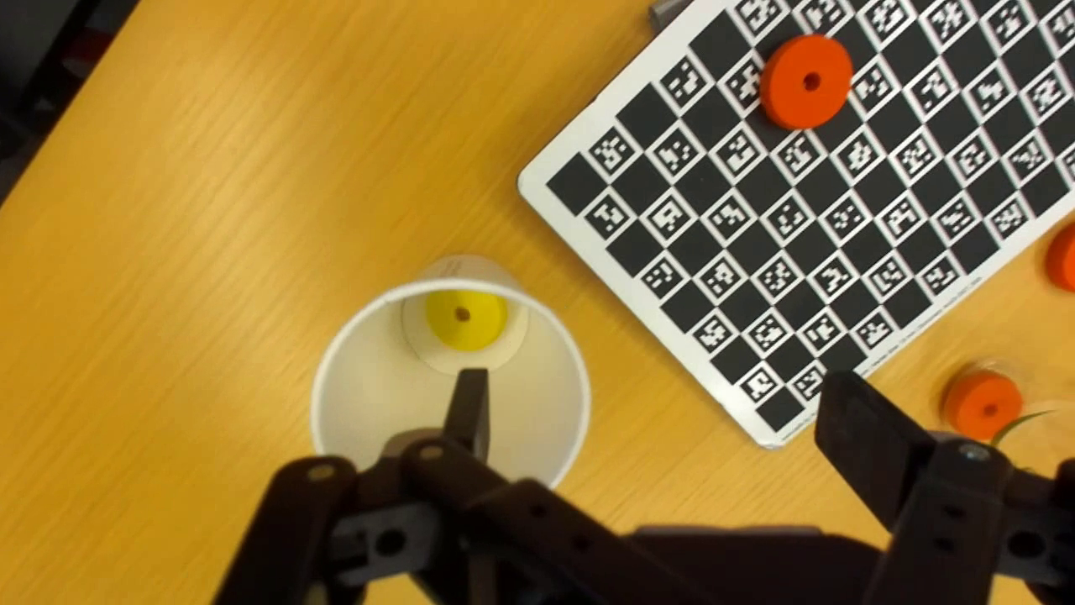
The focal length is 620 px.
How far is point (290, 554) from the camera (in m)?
0.088
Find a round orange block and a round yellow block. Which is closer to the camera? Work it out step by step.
Round orange block: pixel (974, 402), depth ≈ 32.1 cm
Round yellow block: pixel (470, 331), depth ≈ 29.1 cm
Compare the depths: 29.1 < 32.1
Closer to the camera: round yellow block
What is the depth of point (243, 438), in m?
0.309
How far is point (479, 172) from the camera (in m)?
0.279
